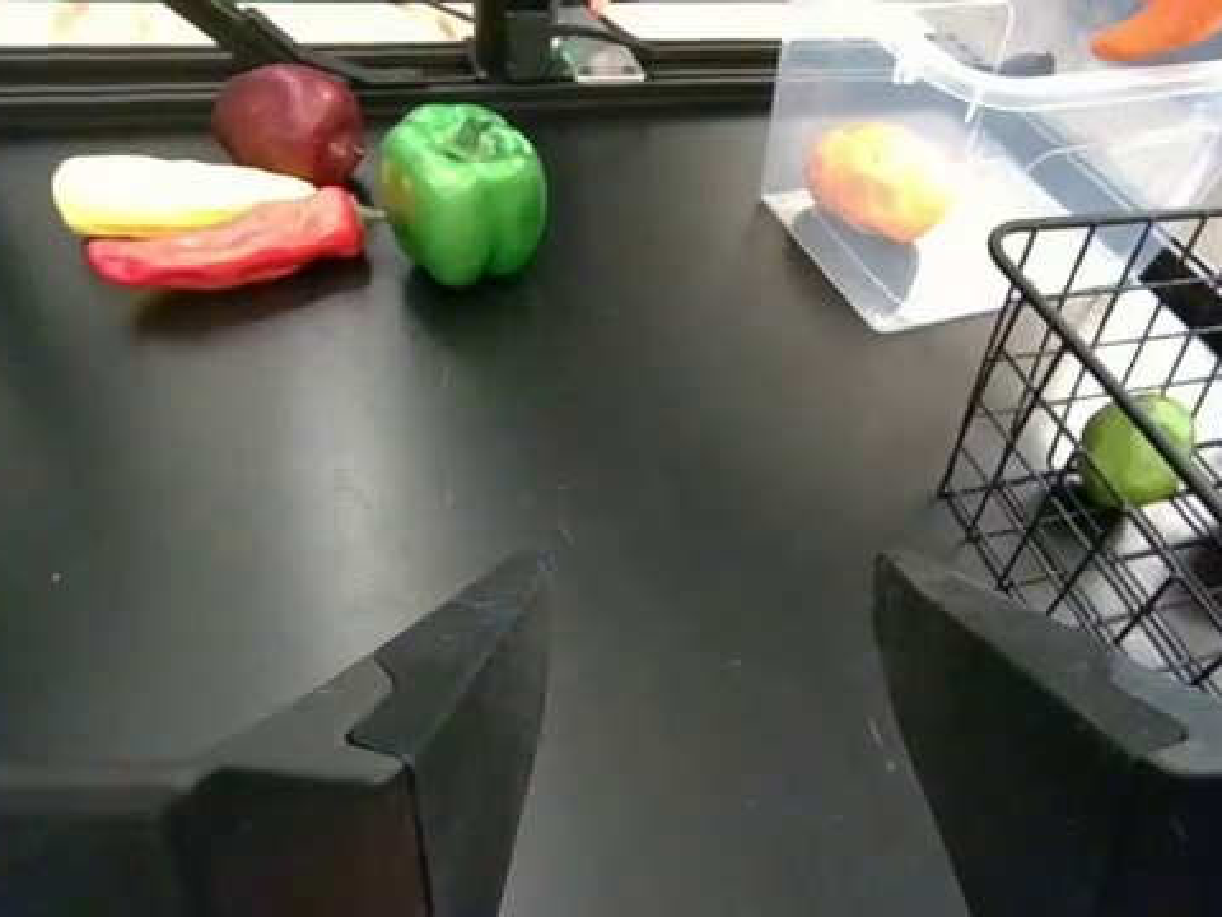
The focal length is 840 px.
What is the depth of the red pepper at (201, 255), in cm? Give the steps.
Physical size ≈ 12.2 cm
Opposite edges: (105, 277), (368, 218)
Apparent size = sqrt((368 - 105)^2 + (277 - 218)^2) = 270 px
Distance from the camera = focal length * physical size / apparent size = 840 * 12.2 / 270 = 38.0 cm
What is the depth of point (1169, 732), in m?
0.062
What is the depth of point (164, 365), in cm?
37.9
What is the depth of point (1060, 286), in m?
0.467
